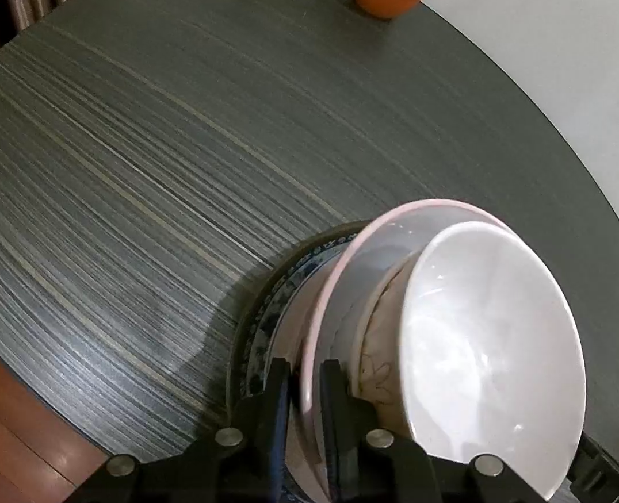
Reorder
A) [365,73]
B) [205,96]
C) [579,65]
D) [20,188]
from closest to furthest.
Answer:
1. [20,188]
2. [205,96]
3. [365,73]
4. [579,65]

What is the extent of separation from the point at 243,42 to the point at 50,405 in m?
0.281

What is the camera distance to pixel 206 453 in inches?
2.69

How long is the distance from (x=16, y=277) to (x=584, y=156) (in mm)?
677

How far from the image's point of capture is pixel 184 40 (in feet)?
0.743

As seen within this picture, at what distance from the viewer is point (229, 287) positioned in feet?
0.626

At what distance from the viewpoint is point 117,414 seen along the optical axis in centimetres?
15.0

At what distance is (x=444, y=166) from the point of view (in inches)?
10.84

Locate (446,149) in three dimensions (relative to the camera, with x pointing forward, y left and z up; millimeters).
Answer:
(283, -118, 89)

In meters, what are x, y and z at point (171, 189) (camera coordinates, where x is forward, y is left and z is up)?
(0.195, 0.080, 0.037)

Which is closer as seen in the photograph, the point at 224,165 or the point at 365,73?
the point at 224,165

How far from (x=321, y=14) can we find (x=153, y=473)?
362mm

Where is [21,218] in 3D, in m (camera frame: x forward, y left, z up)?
(0.158, 0.169, 0.023)

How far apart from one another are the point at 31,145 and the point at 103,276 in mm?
108

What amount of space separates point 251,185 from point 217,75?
94 millimetres

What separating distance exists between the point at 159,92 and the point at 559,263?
387mm

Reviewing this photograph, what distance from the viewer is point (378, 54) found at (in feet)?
0.967

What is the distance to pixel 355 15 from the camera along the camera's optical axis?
307mm

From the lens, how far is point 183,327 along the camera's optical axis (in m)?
0.176

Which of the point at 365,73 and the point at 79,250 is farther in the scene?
the point at 365,73

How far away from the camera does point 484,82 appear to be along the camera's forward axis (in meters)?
0.356

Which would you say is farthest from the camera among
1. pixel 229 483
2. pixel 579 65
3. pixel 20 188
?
pixel 579 65

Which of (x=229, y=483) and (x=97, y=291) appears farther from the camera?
(x=97, y=291)
